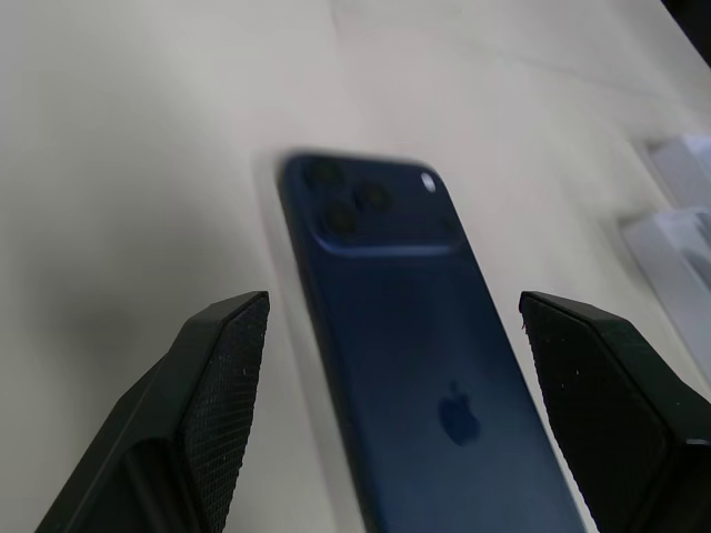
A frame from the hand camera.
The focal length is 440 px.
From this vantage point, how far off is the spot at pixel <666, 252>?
Close to 26.0 centimeters.
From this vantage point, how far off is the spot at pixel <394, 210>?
Close to 17.4 centimeters.
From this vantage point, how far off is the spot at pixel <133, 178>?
Close to 13.3 centimeters.
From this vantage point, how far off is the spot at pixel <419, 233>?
Close to 17.6 centimeters.
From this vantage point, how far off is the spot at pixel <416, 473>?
Close to 13.2 centimeters.
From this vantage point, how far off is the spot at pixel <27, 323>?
Close to 10.3 centimeters.
